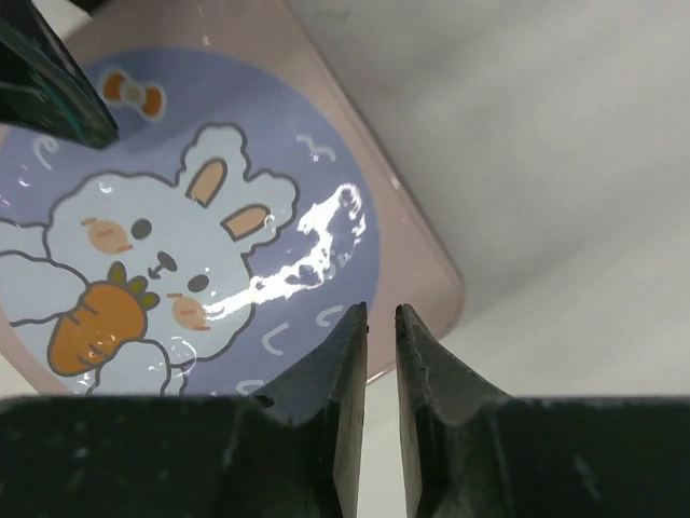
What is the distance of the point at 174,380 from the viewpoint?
0.694 feet

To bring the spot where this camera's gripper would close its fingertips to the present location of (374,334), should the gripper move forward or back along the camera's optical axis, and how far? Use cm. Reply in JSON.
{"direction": "forward", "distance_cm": 5.4}

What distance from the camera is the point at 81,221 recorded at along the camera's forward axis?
20.0 cm

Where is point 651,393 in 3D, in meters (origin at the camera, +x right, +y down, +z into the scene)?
(0.191, 0.084, 0.272)

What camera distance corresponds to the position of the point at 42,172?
197 mm

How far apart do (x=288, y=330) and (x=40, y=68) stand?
4.84 inches

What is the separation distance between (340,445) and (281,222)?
0.134 m

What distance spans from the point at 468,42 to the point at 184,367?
0.682 feet

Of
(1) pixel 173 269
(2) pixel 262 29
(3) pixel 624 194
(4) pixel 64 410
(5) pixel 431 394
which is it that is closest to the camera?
(4) pixel 64 410

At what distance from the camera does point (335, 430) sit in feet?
0.222

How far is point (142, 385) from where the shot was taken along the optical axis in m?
0.212

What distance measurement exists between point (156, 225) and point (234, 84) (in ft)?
0.214

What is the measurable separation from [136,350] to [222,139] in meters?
0.098

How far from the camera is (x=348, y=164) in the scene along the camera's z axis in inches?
7.42

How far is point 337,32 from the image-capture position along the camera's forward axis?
235 millimetres

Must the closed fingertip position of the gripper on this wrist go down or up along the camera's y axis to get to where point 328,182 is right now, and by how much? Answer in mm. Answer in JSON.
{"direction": "up", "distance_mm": 48}

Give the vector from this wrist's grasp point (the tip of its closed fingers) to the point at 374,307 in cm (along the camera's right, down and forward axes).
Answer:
(0.2, 0.3, 5.0)

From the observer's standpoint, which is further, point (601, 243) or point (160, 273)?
point (601, 243)

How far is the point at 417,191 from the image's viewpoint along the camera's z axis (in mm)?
250

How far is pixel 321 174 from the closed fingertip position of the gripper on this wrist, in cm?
6.9

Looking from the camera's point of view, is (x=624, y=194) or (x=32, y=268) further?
(x=624, y=194)

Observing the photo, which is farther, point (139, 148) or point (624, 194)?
point (624, 194)

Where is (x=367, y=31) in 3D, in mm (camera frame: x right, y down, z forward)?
(12, -114, 234)

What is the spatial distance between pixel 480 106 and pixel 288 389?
8.08 inches

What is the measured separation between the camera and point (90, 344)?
21.0 cm

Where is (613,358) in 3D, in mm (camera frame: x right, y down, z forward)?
(163, 61, 268)

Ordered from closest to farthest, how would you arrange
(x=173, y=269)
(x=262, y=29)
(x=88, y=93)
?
(x=88, y=93)
(x=262, y=29)
(x=173, y=269)
